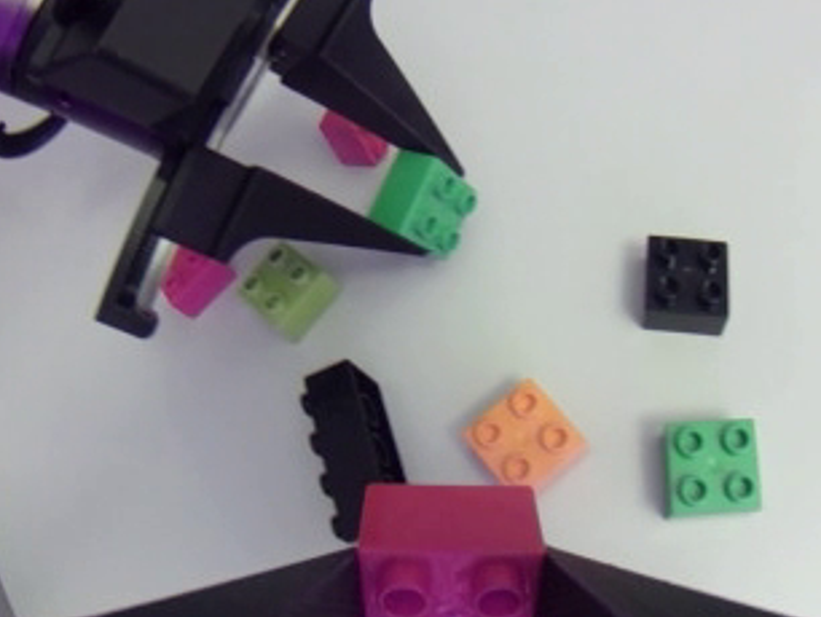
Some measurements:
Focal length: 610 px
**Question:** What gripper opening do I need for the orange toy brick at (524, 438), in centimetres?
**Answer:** roughly 3.2 cm

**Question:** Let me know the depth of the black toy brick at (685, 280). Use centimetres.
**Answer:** roughly 20.9 cm

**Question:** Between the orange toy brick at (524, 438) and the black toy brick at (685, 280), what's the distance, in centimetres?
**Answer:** roughly 8.2 cm

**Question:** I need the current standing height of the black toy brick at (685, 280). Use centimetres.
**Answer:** roughly 2.2 cm

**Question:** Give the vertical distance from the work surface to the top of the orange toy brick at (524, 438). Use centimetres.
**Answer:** roughly 2.3 cm

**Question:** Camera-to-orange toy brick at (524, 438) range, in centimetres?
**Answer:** roughly 20.6 cm

